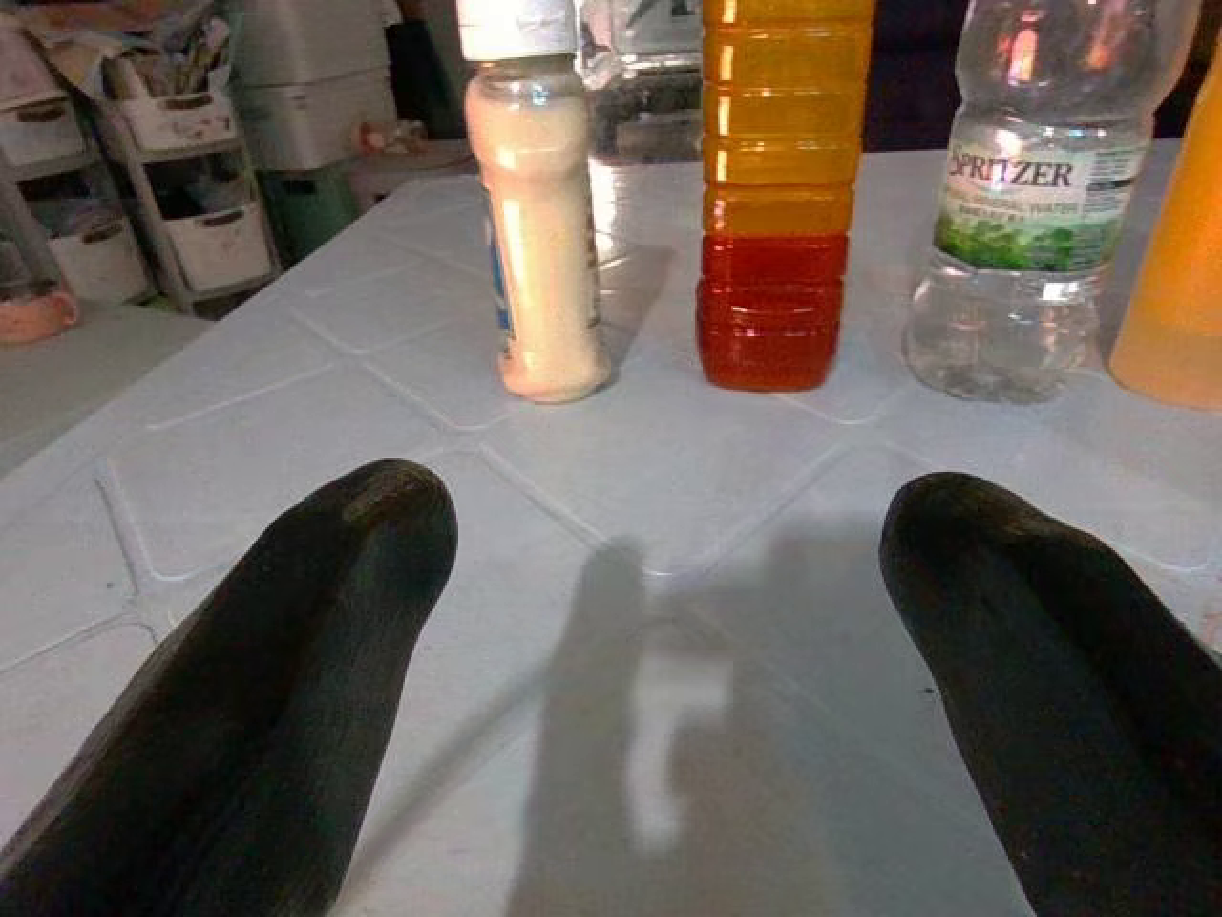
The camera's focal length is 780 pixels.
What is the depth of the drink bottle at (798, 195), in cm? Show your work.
True size ≈ 5.2 cm
Opposite edges: (702, 193), (853, 197)
Size in pixels = sqrt((853 - 702)^2 + (197 - 193)^2) = 151 px
Distance = focal length * true size / size in pixels = 780 * 5.2 / 151 = 26.9 cm
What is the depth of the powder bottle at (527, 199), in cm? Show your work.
True size ≈ 3.6 cm
Opposite edges: (487, 203), (591, 194)
Size in pixels = sqrt((591 - 487)^2 + (203 - 194)^2) = 104 px
Distance = focal length * true size / size in pixels = 780 * 3.6 / 104 = 27.0 cm
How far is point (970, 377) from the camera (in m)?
0.287
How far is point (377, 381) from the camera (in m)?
0.334
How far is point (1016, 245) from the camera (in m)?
0.257
